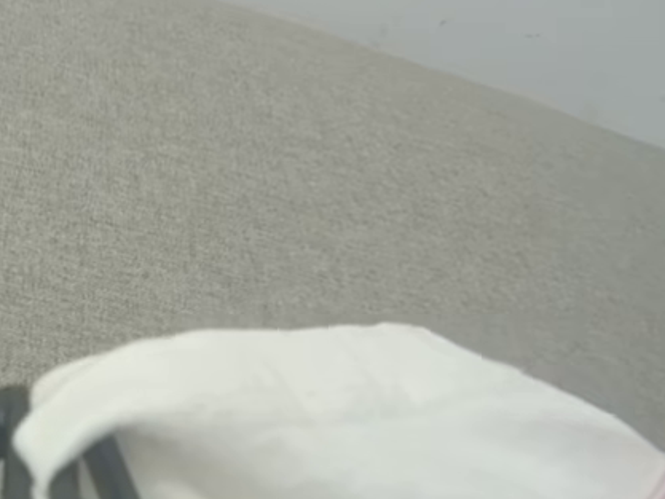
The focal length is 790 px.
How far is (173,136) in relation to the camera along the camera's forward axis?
0.271 m

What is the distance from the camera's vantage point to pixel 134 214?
0.751 ft

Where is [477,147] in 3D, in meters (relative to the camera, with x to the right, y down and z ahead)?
(0.055, -0.040, 0.359)

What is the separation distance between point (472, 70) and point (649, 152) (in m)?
0.282

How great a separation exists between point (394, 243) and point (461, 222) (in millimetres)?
37

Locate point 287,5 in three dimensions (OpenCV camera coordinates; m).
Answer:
(-0.036, -0.180, 0.619)

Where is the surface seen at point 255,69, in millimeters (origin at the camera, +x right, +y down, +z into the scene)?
(-32, -74, 336)

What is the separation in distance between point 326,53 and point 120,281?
203mm

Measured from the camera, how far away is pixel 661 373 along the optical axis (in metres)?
0.283

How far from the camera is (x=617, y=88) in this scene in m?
0.737

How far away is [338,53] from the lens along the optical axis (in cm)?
38.2

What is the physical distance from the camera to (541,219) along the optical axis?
0.331 metres

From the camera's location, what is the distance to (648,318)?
1.010 feet

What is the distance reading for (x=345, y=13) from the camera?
2.089ft

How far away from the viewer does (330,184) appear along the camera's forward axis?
28.9 centimetres
